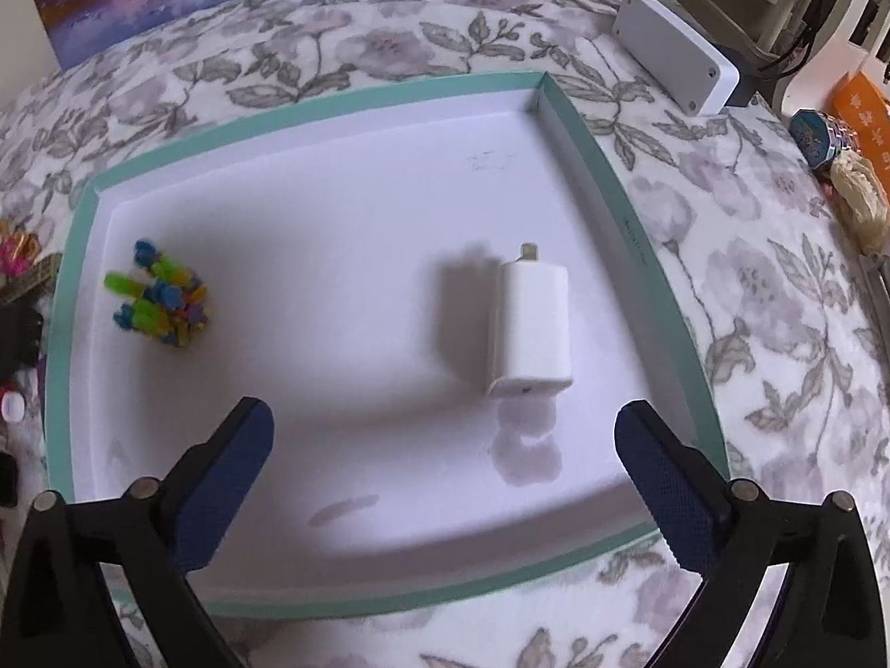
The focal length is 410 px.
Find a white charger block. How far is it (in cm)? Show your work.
Pixel: (527, 326)
Edges: (490, 320), (568, 320)
Apparent size = 568 - 490 = 78 px
Actual size ~ 2.6 cm
Distance from the camera = focal length * actual size / apparent size = 410 * 2.6 / 78 = 13.7 cm
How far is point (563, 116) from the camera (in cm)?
20.8
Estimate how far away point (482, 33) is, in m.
0.28
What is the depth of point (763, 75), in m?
0.26
